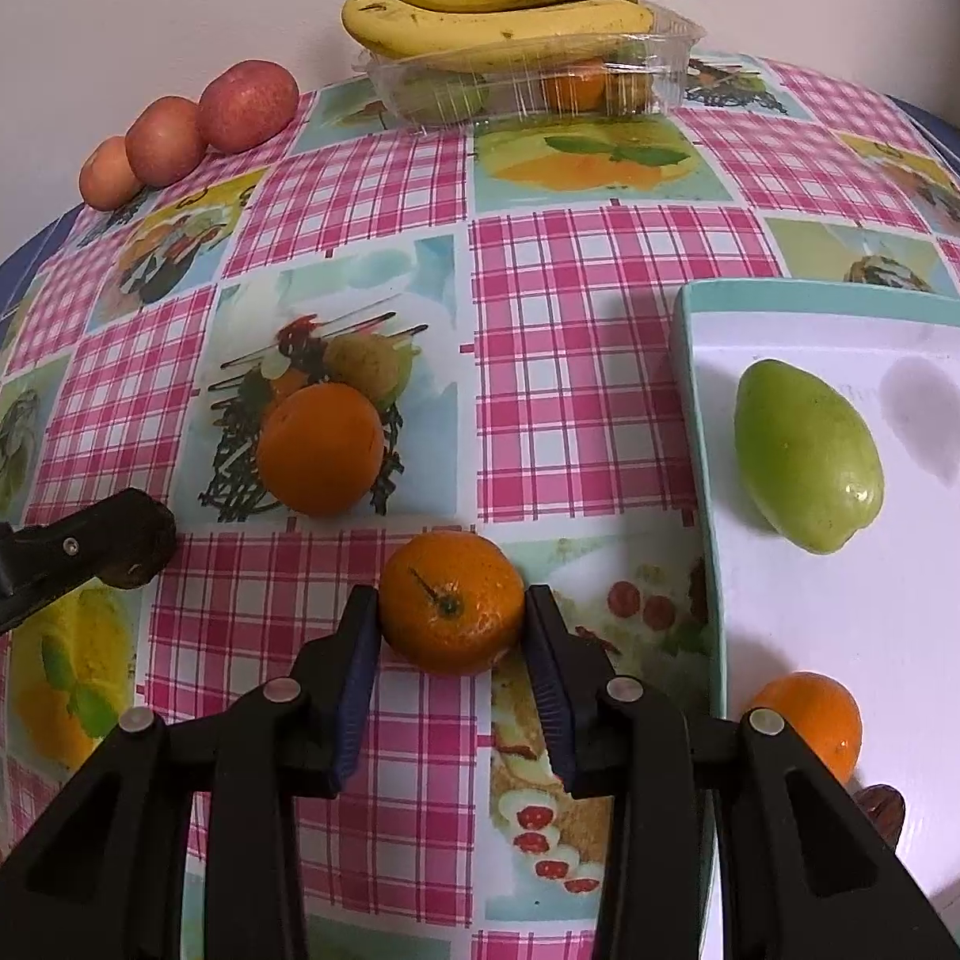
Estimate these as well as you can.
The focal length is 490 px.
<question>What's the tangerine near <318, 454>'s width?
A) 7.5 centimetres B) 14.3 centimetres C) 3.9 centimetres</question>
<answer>C</answer>
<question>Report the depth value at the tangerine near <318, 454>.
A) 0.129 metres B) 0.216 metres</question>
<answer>A</answer>
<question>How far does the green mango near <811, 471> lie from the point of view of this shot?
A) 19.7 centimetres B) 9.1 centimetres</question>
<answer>B</answer>
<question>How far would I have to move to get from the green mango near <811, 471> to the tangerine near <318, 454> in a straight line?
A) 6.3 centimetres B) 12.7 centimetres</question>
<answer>B</answer>
